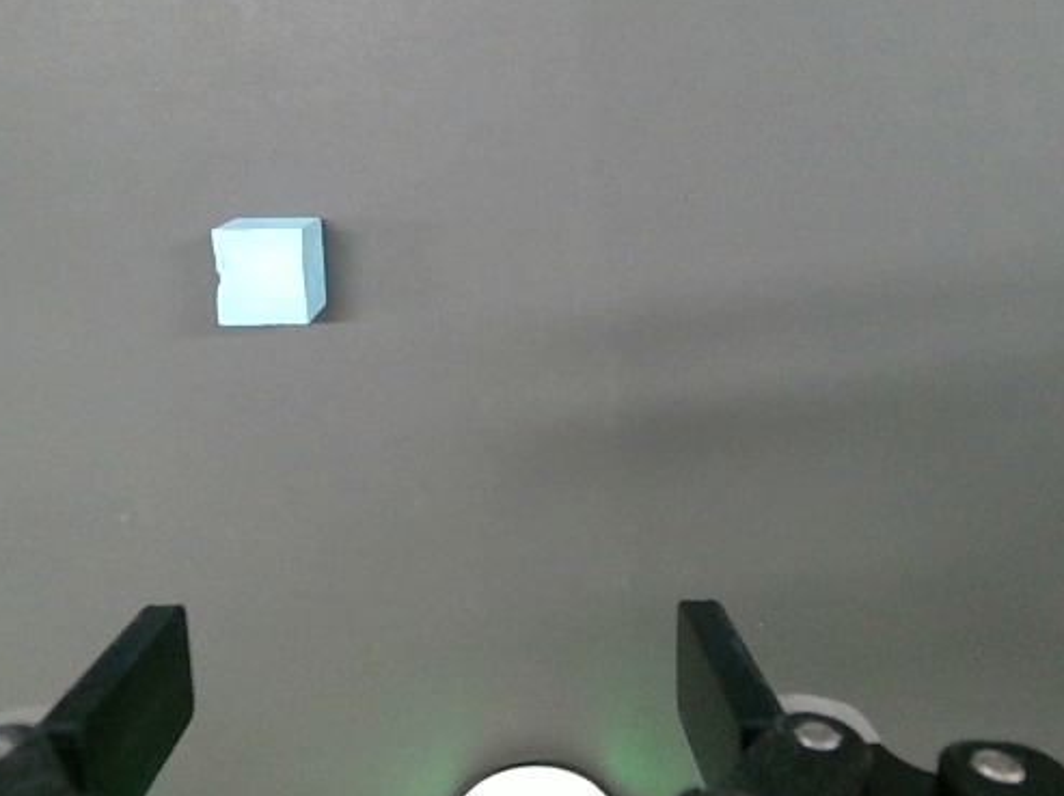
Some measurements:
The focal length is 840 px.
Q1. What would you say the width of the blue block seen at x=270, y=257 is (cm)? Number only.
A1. 6.6

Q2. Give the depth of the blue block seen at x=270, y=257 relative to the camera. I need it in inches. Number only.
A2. 20.5

